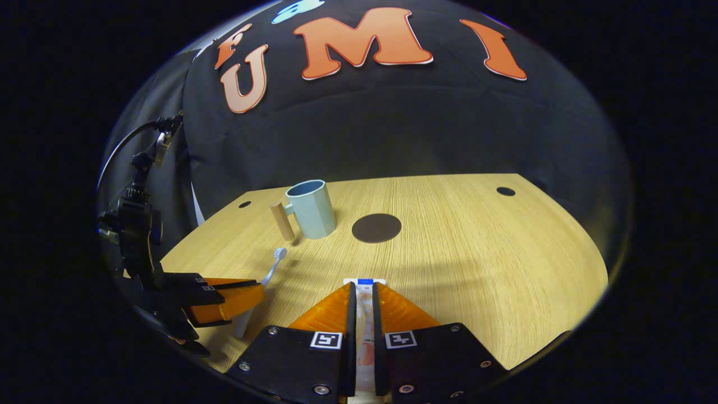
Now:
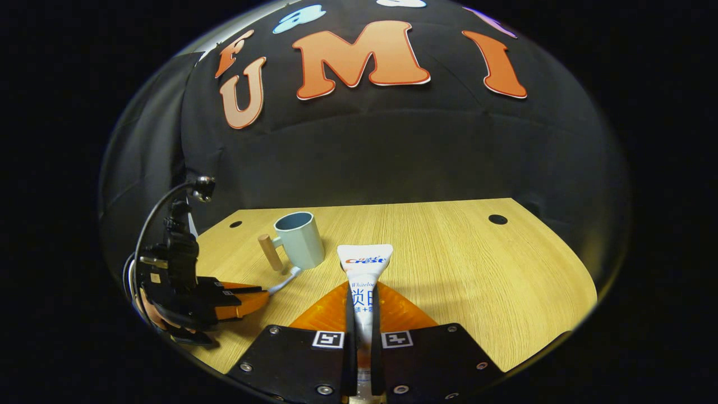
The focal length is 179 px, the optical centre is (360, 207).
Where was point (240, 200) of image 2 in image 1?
[248, 182]
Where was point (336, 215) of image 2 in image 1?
[345, 188]
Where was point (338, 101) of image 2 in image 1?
[343, 79]
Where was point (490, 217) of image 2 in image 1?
[498, 189]
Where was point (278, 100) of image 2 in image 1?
[282, 82]
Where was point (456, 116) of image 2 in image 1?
[459, 92]
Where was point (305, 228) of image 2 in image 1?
[318, 193]
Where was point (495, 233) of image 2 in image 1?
[504, 203]
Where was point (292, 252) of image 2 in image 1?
[303, 220]
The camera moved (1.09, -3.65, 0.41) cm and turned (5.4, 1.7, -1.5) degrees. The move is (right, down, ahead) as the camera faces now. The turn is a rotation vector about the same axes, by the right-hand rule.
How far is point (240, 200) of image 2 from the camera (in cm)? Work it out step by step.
In image 1: (248, 182)
Lens distortion: too large to triangulate
Estimated depth ≈ 59.9 cm
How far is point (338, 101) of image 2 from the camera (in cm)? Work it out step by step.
In image 1: (343, 79)
Lens distortion: too large to triangulate
Estimated depth ≈ 37.5 cm
